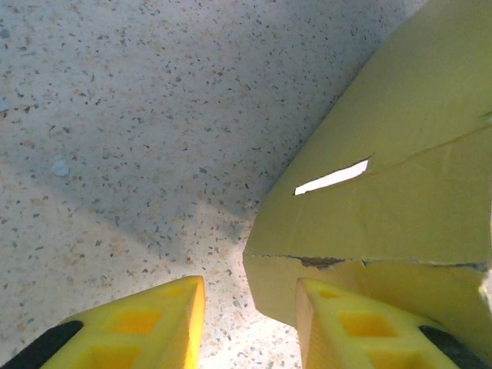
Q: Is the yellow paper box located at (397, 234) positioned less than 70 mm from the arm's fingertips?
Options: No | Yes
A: Yes
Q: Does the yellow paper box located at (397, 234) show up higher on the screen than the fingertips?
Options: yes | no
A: yes
